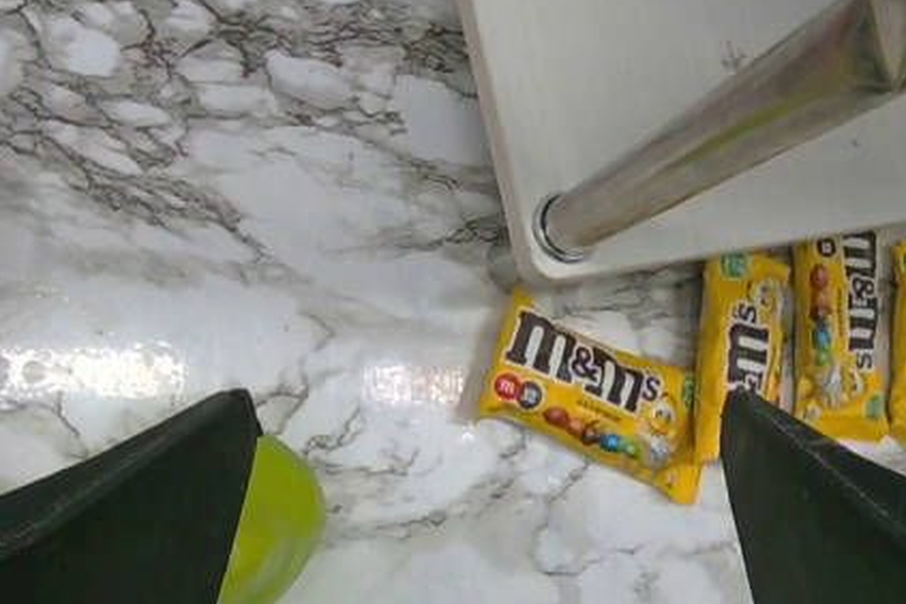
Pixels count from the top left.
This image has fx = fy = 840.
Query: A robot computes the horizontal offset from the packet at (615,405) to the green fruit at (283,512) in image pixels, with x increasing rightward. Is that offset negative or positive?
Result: negative
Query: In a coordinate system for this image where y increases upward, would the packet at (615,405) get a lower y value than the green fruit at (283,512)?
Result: no
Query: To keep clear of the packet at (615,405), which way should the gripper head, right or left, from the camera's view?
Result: left
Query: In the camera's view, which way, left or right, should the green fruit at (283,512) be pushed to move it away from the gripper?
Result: left
